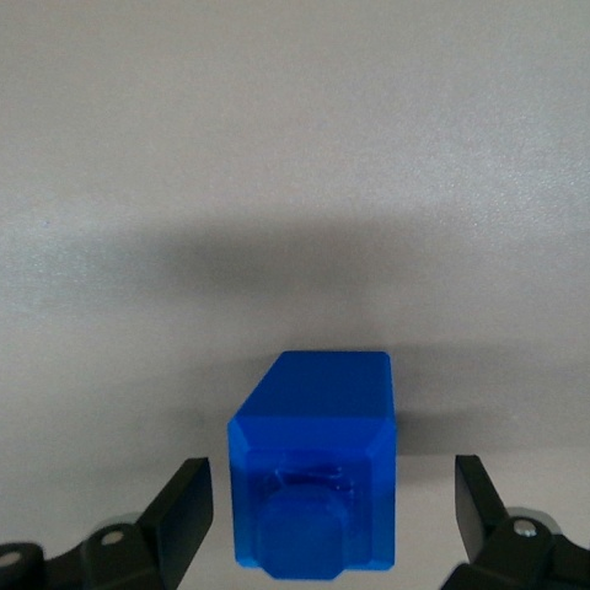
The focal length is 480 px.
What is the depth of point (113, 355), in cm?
19.4
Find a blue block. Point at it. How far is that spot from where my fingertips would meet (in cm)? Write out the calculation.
Where the fingertips would meet: at (337, 458), depth ≈ 15.5 cm
Blue block: at (314, 433), depth ≈ 12.8 cm
Forward = object depth − fingertip depth = 12.8 − 15.5 = -2.7 cm
Right of the fingertips ≈ -0.5 cm
Down from the fingertips ≈ -1.6 cm
Distance = √(forward² + right² + down²) = √((-2.7)² + (-0.5)² + (-1.6)²) = 3.2 cm
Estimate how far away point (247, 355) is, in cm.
19.2
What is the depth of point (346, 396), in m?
0.147
